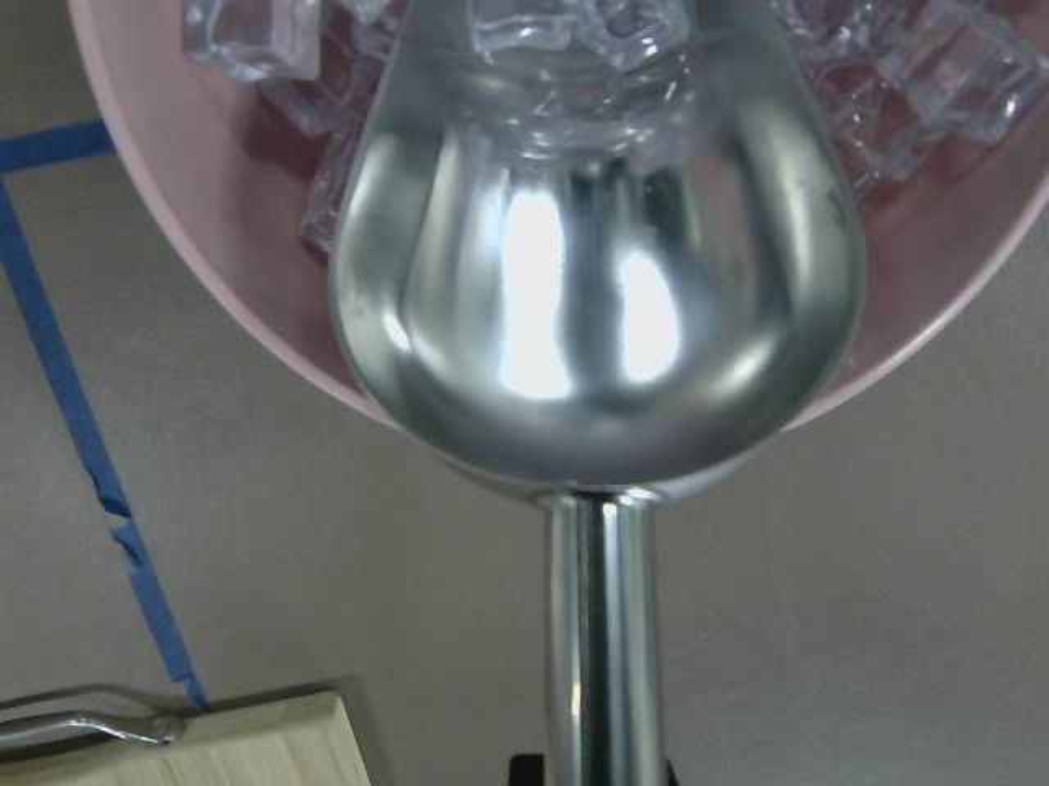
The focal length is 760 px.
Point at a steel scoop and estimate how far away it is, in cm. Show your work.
Location: (595, 293)
Endpoints: (369, 393), (813, 393)
Span in the image = 813 - 369 = 444 px
True span ~ 7.7 cm
Depth = focal length * true span / span in the image = 760 * 7.7 / 444 = 13.2 cm
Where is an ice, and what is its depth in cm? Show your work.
Location: (253, 40)
Endpoints: (182, 40), (317, 40)
Span in the image = 317 - 182 = 135 px
True span ~ 2.8 cm
Depth = focal length * true span / span in the image = 760 * 2.8 / 135 = 15.8 cm
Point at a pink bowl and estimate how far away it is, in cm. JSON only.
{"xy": [220, 167], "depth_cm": 17.0}
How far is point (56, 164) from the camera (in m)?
0.237
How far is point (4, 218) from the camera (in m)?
0.241
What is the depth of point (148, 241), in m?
0.245
